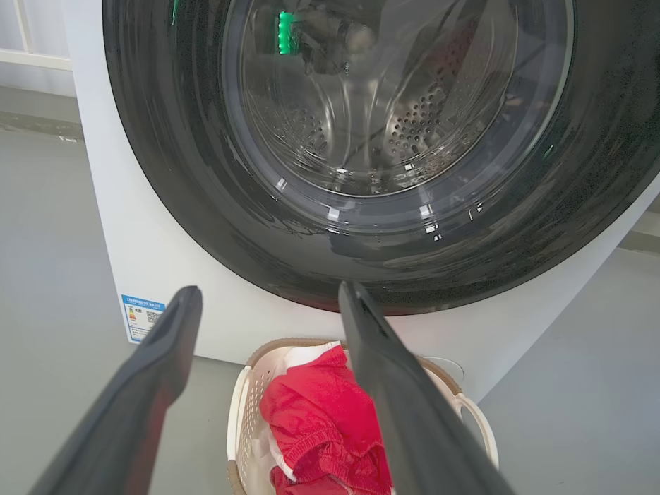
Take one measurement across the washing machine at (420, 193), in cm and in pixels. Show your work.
Actual size ≈ 57.2 cm
Edge pixels: (95, 193), (656, 193)
Size in pixels = 656 − 95 = 561 px
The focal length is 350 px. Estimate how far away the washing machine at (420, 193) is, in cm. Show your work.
Distance = focal length × actual size / size in pixels = 350 × 57.2 / 561 = 35.7 cm
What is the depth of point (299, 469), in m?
0.369
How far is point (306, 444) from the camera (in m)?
0.367
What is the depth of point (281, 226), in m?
0.363
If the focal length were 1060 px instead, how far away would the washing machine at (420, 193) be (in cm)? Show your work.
Distance = focal length × actual size / size in pixels = 1060 × 57.2 / 561 = 108.1 cm
